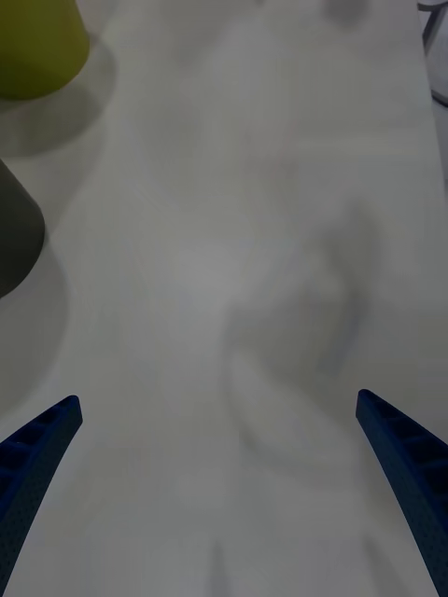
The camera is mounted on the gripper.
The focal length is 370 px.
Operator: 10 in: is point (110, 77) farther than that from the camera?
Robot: yes
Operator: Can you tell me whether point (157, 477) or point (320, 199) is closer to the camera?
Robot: point (157, 477)
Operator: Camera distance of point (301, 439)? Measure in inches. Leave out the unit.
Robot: 12.2
